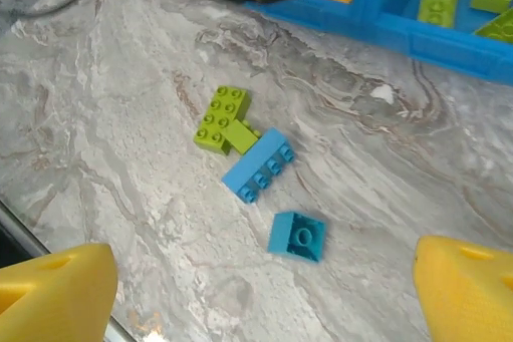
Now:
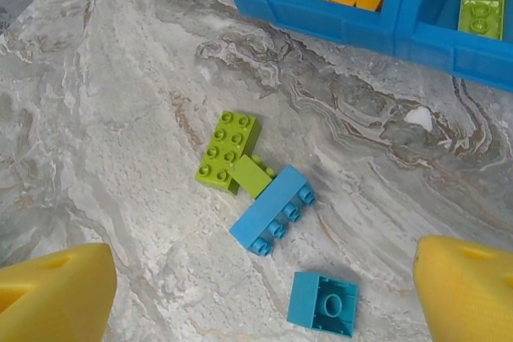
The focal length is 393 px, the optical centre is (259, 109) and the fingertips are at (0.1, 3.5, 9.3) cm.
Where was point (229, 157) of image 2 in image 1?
[222, 123]
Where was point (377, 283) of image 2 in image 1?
[342, 224]
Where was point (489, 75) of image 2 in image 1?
[439, 57]
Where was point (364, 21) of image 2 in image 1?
[340, 11]
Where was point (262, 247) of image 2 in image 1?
[248, 193]
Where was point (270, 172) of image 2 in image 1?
[257, 133]
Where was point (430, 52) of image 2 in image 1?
[390, 37]
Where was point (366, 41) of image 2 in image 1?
[341, 29]
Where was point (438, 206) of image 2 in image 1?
[394, 162]
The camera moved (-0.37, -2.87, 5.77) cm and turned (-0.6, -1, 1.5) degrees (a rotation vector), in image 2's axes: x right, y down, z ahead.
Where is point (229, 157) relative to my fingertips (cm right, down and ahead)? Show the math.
Same point in image 1: (222, 123)
Lens distortion: small
With the camera's turn undone = (222, 123) rotated by (0.6, 1, -1.5) degrees = (229, 120)
Disparity in y = 120 − 157 = -37 px
Pixels from centre = 120 − 109 = 11 px
Depth = (focal length × move down − pixels from centre × move ahead) ÷ disparity = (393 × (-2.87) − 11 × 5.77) ÷ (-37) = (-1127.91 − 63.47) ÷ (-37) = -1191.38 ÷ (-37) = 32.2 cm
Right of the camera = (x − centre x) × depth ÷ focal length = (229 − 259) × 32.2 ÷ 393 = -2.5 cm
Down from the camera = (y − centre y) × depth ÷ focal length = (157 − 109) × 32.2 ÷ 393 = 3.9 cm
From the fingertips = (right, down, depth) − fingertips = (-2.5, 3.9, 32.2) − (0.1, 3.5, 9.3) = (-2.6, 0.4, 22.9) cm
Between the fingers? no
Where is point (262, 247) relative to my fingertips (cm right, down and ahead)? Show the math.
Same point in image 1: (248, 193)
Lens distortion: small
With the camera's turn undone = (248, 193) rotated by (0.6, 1, -1.5) degrees = (257, 189)
Disparity in y = 189 − 247 = -58 px
Pixels from centre = 189 − 109 = 80 px
Depth = (focal length × move down − pixels from centre × move ahead) ÷ disparity = (393 × (-2.87) − 80 × 5.77) ÷ (-58) = (-1127.91 − 461.6) ÷ (-58) = -1589.51 ÷ (-58) = 27.4 cm
Right of the camera = (x − centre x) × depth ÷ focal length = (262 − 259) × 27.4 ÷ 393 = 0.2 cm
Down from the camera = (y − centre y) × depth ÷ focal length = (247 − 109) × 27.4 ÷ 393 = 9.6 cm
From the fingertips = (right, down, depth) − fingertips = (0.2, 9.6, 27.4) − (0.1, 3.5, 9.3) = (0.1, 6.1, 18.1) cm
Between the fingers? no
